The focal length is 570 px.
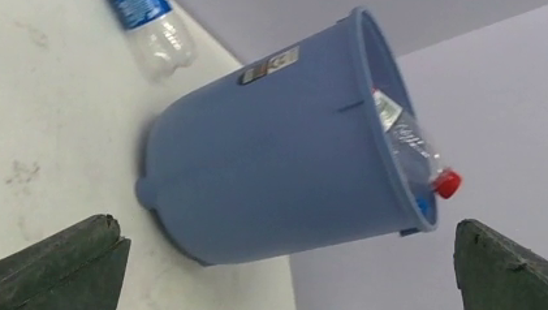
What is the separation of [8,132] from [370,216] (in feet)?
1.049

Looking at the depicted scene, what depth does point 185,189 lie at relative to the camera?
0.571 m

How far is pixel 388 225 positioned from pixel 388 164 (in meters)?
0.078

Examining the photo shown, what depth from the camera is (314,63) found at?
1.714 ft

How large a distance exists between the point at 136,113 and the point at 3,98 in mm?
180

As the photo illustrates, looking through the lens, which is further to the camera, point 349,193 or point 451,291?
point 451,291

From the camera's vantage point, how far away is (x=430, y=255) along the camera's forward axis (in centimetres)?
86.2

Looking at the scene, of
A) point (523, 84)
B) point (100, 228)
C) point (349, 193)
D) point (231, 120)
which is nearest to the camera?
point (100, 228)

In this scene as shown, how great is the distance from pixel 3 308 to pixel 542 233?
83.9 centimetres

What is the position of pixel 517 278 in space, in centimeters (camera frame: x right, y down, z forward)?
(4.5, 2.3, 10.0)

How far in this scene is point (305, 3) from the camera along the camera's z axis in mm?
854

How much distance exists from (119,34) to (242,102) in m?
0.203

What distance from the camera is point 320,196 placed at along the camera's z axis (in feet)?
1.701

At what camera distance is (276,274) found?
84.4cm

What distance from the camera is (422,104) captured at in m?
0.957

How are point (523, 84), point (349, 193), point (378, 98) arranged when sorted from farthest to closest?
1. point (523, 84)
2. point (378, 98)
3. point (349, 193)

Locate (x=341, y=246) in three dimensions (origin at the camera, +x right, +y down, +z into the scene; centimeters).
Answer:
(11.4, 15.3, 93.2)

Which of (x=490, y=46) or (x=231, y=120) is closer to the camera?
(x=231, y=120)

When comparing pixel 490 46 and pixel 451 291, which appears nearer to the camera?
pixel 451 291

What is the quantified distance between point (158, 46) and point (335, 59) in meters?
0.262

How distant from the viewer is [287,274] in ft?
2.874

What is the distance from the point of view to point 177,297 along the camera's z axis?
610 millimetres

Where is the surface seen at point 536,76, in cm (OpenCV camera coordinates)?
(42.6, -12.7, 88.6)
